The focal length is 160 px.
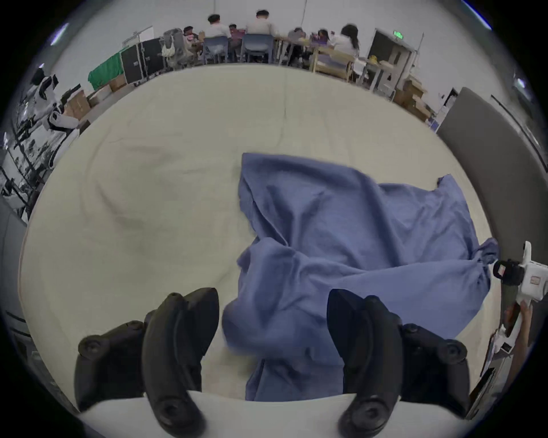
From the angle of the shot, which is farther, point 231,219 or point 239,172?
point 239,172

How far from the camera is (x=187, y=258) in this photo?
145mm

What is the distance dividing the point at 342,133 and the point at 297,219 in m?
0.25

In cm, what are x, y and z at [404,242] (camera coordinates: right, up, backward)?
(18.3, -3.2, -17.9)

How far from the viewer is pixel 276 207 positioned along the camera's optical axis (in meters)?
0.18

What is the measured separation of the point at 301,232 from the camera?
0.544ft

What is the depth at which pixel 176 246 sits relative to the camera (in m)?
0.15

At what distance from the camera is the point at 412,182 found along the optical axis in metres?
0.26

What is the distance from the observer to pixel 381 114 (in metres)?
0.45

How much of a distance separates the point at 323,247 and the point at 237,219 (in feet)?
0.32

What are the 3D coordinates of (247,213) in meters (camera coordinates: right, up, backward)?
(-0.029, 0.007, -0.175)

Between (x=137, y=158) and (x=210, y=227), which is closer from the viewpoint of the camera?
(x=210, y=227)

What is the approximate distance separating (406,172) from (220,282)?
399 millimetres

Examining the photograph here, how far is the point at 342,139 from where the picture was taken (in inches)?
10.97

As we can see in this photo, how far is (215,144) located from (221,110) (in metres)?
0.14

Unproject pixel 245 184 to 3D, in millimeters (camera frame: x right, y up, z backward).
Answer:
(-34, 42, -190)

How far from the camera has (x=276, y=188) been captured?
0.18m

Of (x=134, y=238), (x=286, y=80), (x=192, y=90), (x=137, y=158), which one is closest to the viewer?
(x=134, y=238)

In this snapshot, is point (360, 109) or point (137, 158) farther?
point (360, 109)

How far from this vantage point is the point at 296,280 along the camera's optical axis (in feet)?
0.47

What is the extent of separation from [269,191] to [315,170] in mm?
63

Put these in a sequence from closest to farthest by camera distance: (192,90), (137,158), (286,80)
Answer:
(137,158)
(192,90)
(286,80)

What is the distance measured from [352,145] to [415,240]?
209mm
